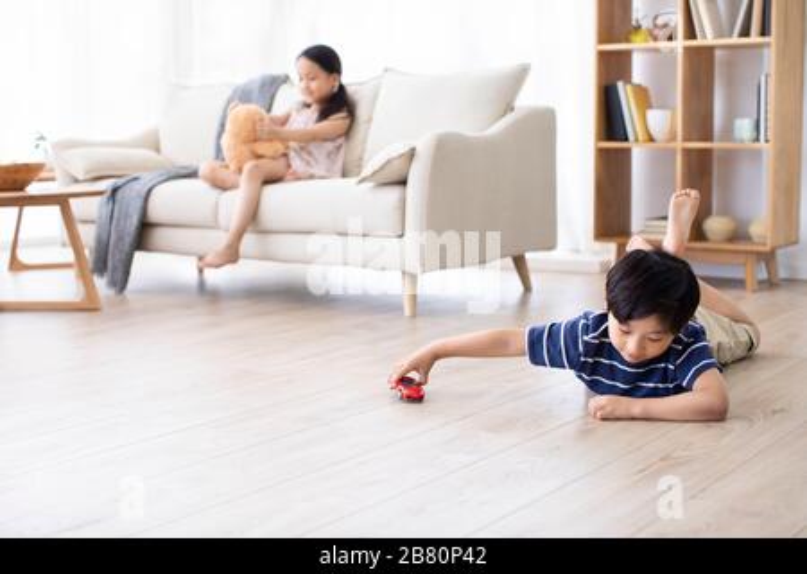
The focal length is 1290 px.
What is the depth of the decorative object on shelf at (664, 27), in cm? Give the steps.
Edge pixels: (663, 10), (663, 41)
Real span ~ 11.4 cm
Apparent span = 41 - 10 = 31 px
Depth = focal length * real span / apparent span = 1290 * 11.4 / 31 = 474.4 cm
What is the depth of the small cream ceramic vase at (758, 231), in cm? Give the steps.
Edge pixels: (759, 216), (759, 243)
Real span ~ 9.8 cm
Apparent span = 243 - 216 = 27 px
Depth = focal length * real span / apparent span = 1290 * 9.8 / 27 = 468.2 cm
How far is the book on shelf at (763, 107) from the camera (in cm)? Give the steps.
Edge pixels: (764, 72), (762, 142)
Real span ~ 24.5 cm
Apparent span = sqrt((764 - 762)**2 + (142 - 72)**2) = 70 px
Depth = focal length * real span / apparent span = 1290 * 24.5 / 70 = 451.5 cm
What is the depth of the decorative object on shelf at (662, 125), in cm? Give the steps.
Edge pixels: (660, 107), (660, 142)
Real span ~ 12.9 cm
Apparent span = 142 - 107 = 35 px
Depth = focal length * real span / apparent span = 1290 * 12.9 / 35 = 475.5 cm
